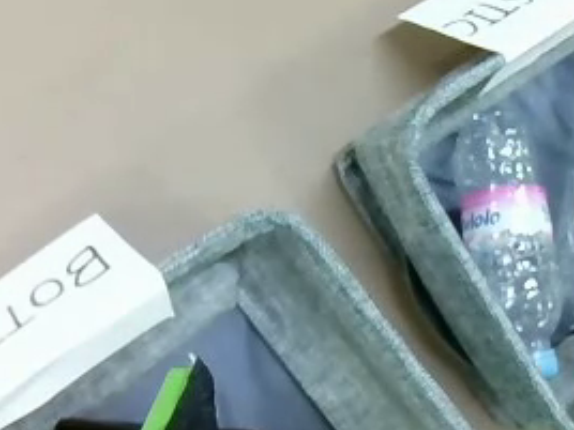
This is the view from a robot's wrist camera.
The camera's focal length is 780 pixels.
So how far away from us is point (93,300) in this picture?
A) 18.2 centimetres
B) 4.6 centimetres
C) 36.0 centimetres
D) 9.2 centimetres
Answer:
C) 36.0 centimetres
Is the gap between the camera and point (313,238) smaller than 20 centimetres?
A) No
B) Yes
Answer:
A) No
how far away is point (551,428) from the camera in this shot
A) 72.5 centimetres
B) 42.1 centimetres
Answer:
B) 42.1 centimetres
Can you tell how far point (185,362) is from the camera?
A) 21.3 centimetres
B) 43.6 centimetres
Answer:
B) 43.6 centimetres
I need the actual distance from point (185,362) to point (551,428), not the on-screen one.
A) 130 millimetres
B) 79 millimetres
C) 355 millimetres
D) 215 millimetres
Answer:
D) 215 millimetres
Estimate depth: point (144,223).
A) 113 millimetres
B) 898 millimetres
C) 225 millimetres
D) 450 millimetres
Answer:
D) 450 millimetres
